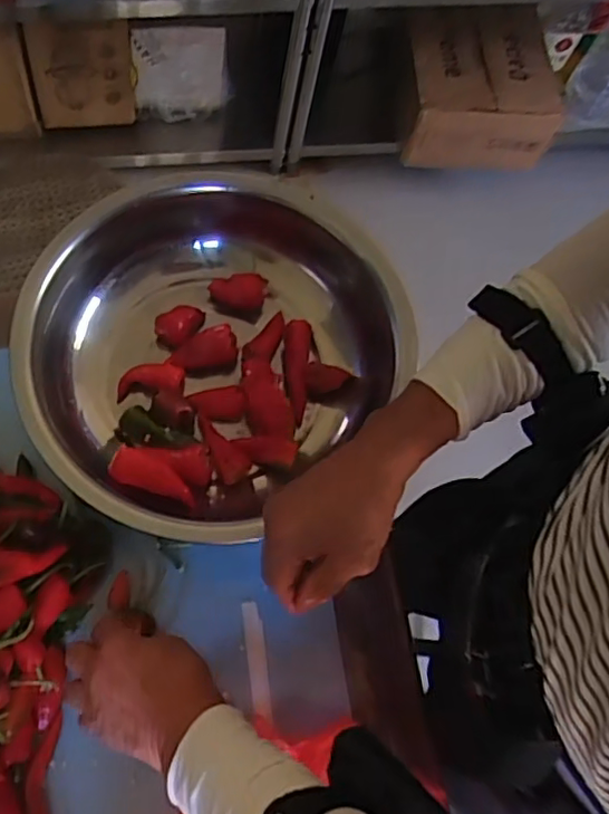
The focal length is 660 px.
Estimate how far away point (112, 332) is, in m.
0.584
